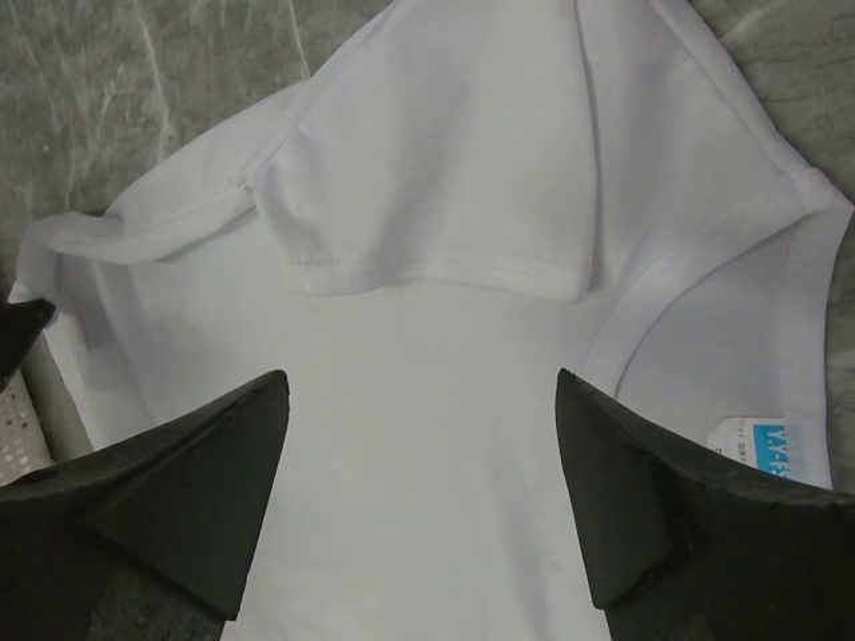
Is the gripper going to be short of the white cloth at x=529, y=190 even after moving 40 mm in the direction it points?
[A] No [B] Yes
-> B
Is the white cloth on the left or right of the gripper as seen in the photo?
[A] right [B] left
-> A
